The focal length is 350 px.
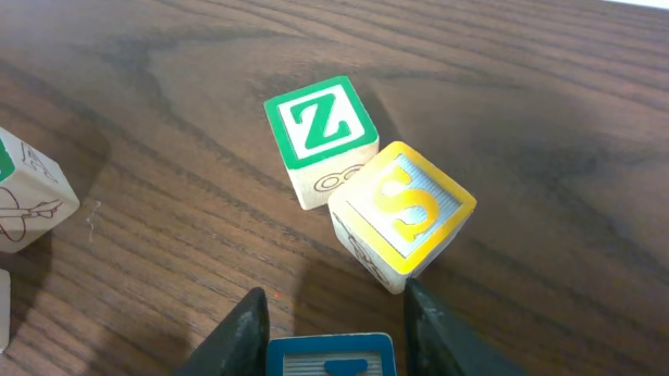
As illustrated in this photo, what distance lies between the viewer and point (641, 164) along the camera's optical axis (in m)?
0.129

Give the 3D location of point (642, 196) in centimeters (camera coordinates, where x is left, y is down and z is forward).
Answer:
(-10.6, 0.3, 12.3)

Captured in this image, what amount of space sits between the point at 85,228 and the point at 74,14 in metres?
0.142

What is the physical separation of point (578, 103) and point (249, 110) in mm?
135

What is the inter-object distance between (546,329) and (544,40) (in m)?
0.124

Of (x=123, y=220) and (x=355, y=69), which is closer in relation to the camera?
(x=123, y=220)

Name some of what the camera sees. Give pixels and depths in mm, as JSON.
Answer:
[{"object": "blue-rimmed cube", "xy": [332, 362], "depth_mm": 80}]

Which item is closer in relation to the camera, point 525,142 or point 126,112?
point 525,142

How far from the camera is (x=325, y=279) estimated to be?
0.119 meters

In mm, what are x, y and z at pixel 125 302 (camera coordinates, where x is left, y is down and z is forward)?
(73, 40, 120)

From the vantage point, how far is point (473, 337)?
0.065 metres

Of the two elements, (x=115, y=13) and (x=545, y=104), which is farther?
(x=115, y=13)

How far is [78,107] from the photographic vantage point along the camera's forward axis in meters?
0.164

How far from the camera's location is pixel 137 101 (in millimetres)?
162

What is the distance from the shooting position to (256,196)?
0.135 meters

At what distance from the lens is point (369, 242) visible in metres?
0.093

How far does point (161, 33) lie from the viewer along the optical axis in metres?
0.183

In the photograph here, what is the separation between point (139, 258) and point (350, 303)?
0.258 feet
